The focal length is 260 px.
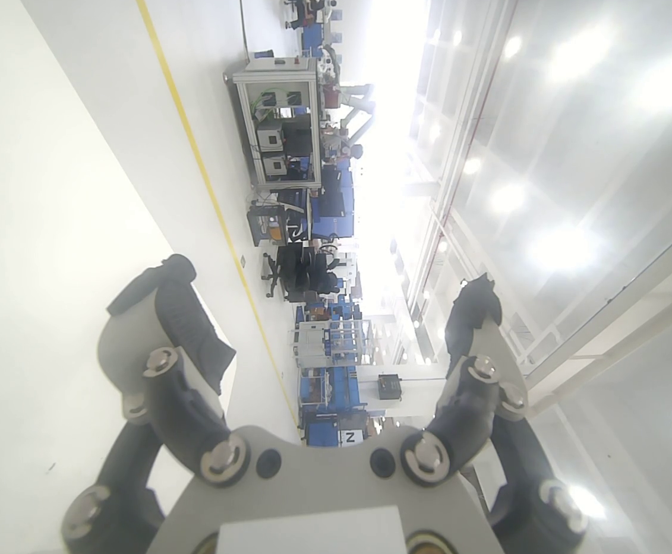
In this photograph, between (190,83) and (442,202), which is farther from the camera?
(442,202)

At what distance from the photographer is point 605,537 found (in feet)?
13.311

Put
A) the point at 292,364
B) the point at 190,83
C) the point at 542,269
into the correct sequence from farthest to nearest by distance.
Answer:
the point at 292,364, the point at 542,269, the point at 190,83

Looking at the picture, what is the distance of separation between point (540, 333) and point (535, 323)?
179mm

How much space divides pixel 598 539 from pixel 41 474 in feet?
22.613

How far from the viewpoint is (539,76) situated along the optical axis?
418.0cm

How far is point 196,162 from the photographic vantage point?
202.2 centimetres

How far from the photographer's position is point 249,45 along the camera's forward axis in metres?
3.167

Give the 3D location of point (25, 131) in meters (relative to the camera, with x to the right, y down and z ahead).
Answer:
(-0.350, -0.164, 0.292)

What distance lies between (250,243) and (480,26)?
605.4 centimetres

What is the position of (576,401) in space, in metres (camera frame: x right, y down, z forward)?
(4.188, 2.163, 4.684)

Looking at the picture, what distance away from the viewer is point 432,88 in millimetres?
6088

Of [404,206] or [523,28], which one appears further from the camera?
[404,206]

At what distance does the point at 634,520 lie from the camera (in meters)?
3.791

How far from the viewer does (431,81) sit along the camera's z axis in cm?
602.8

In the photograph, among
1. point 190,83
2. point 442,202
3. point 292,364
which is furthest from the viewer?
point 442,202

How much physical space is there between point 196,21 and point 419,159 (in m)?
5.747

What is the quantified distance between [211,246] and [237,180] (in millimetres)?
986

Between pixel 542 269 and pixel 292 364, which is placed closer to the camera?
pixel 542 269

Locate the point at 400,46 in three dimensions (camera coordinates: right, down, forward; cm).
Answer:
(136.5, -487.8, 557.1)

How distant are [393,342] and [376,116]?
6.048 metres

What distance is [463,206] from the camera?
20.874 ft

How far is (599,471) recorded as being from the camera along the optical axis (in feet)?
14.173
